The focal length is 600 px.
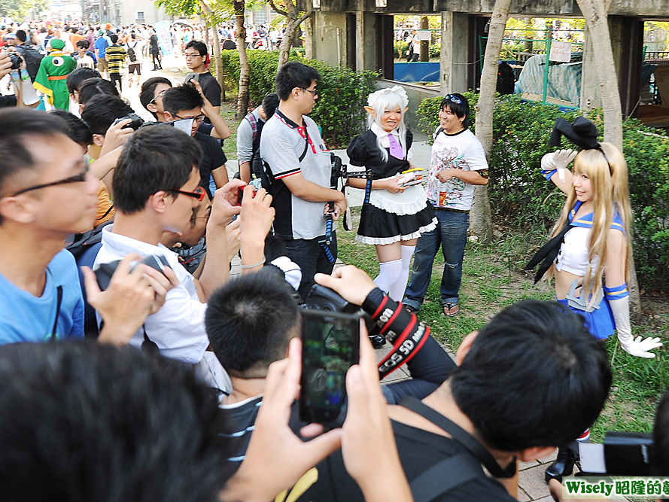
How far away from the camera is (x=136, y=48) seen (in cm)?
3306

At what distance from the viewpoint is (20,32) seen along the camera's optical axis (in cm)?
1372

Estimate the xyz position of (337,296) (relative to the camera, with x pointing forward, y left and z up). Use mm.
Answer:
(1780, -9, -136)

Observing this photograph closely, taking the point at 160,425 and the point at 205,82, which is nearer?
the point at 160,425

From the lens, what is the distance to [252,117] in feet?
17.0

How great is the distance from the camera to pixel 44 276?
1922mm

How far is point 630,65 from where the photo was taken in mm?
8085

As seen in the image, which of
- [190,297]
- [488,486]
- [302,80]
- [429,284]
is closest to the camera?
[488,486]

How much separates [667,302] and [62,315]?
4.52 metres

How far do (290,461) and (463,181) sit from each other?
4.03 meters

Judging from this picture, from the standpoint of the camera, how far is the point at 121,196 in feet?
7.69

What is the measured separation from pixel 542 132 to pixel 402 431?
4.98 metres

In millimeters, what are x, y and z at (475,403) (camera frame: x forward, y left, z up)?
(1336, -313, -338)

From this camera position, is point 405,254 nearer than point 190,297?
No

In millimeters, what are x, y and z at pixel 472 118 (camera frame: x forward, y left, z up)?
(7100, -1628, 1565)

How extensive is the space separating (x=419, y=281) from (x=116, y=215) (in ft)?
9.98

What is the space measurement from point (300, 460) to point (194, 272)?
238 cm

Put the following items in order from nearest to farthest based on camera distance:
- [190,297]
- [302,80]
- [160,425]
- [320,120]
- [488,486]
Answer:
[160,425] < [488,486] < [190,297] < [302,80] < [320,120]

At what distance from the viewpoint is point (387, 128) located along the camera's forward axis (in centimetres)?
452

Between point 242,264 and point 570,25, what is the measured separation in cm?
2501

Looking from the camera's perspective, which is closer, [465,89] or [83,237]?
[83,237]

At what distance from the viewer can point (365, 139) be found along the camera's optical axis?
4533 millimetres

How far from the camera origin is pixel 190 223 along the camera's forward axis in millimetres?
2677
